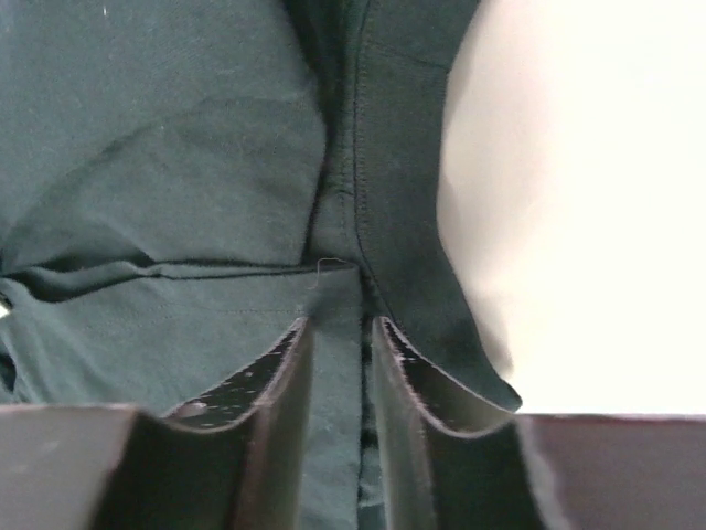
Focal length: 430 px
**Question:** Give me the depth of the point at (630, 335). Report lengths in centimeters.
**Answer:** Roughly 13.2 centimeters from the viewpoint.

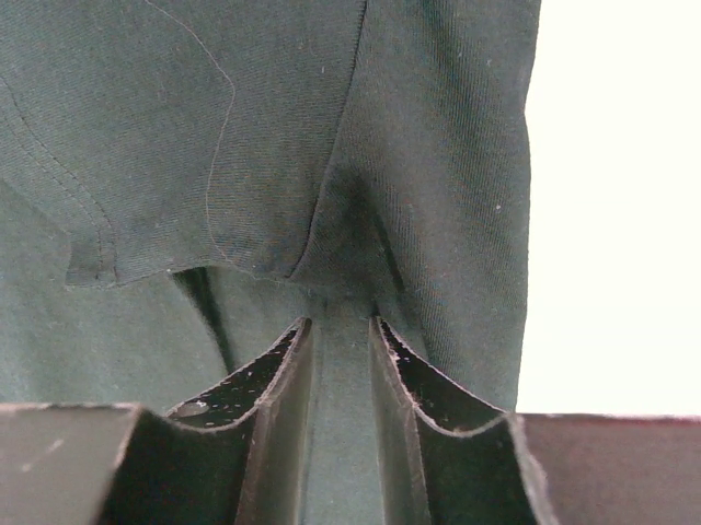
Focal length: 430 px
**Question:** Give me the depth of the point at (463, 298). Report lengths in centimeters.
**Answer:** Roughly 13.4 centimeters from the viewpoint.

